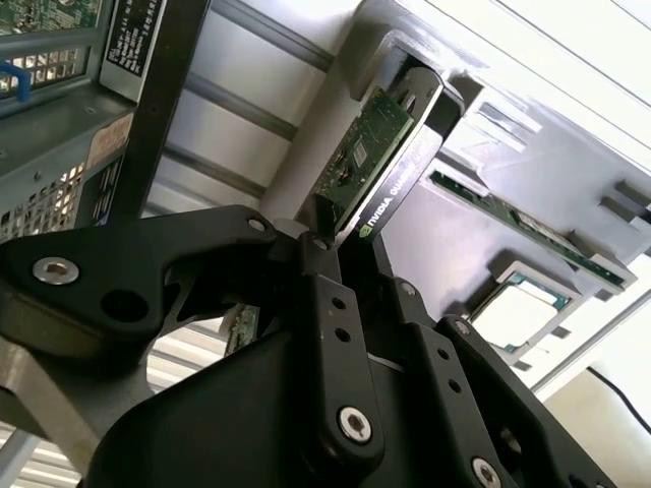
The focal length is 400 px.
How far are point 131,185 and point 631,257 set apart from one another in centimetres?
29.3

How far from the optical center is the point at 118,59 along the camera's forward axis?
17.6cm

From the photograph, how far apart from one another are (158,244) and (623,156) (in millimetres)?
241

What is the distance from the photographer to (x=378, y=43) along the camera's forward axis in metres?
0.157

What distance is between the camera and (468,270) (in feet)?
0.824

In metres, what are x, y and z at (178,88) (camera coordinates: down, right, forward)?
(-0.071, -0.067, 0.185)

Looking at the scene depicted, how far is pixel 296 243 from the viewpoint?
122 mm

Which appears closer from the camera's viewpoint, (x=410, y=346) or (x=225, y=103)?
(x=410, y=346)

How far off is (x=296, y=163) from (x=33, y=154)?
0.123 metres

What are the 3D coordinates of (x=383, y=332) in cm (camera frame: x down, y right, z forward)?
(2.5, 1.6, 11.0)

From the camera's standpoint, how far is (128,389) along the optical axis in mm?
65

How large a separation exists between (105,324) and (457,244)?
213 mm

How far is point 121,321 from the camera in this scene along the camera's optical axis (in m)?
0.064

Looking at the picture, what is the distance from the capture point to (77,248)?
0.072m

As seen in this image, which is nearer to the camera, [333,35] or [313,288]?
[313,288]

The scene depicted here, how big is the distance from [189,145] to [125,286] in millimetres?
164

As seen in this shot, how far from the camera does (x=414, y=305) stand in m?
0.116

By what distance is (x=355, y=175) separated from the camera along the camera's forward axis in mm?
136

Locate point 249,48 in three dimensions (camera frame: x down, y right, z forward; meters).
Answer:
(-0.094, -0.036, 0.192)

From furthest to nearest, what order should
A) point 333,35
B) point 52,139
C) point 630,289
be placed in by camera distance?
point 630,289
point 333,35
point 52,139

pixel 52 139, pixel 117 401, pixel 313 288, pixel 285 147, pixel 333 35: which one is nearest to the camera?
pixel 117 401

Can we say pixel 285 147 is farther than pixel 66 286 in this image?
Yes

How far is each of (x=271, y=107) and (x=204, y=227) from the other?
127 mm
